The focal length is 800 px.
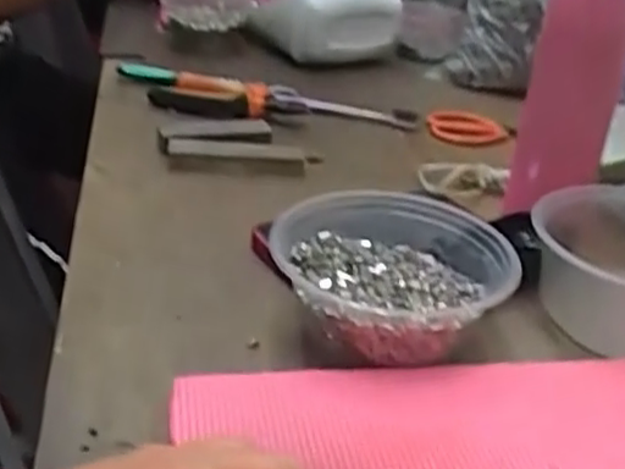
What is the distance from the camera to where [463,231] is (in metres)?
0.514

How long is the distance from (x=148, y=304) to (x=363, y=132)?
1.371 ft

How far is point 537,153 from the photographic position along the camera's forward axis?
632 mm

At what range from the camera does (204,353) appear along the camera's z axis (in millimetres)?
452

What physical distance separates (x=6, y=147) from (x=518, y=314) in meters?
0.808

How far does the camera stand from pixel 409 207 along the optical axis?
518 millimetres

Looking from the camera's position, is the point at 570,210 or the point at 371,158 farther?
the point at 371,158

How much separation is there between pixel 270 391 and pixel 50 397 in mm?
121

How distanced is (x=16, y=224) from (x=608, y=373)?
69.9 cm

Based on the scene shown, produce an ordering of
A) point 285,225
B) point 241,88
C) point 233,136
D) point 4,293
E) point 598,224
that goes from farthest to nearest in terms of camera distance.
1. point 4,293
2. point 241,88
3. point 233,136
4. point 598,224
5. point 285,225

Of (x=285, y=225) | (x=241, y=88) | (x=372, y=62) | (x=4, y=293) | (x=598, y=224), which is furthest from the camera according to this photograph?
(x=372, y=62)

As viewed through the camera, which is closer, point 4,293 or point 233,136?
point 233,136

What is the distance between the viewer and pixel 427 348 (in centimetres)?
42.3

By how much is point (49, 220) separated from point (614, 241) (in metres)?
0.731

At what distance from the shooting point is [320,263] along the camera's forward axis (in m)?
0.455

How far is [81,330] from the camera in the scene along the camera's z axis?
1.506 feet

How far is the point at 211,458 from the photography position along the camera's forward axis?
26.8cm

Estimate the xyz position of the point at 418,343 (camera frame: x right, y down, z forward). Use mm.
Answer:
(55, 57, 419)

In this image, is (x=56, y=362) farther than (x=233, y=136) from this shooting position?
No

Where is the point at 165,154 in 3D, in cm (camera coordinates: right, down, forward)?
(-12.3, -6.7, 67.2)

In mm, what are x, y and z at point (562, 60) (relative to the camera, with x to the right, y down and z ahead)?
(169, -117, 544)

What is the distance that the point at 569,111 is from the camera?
57.5 cm

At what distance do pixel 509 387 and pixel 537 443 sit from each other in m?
0.044
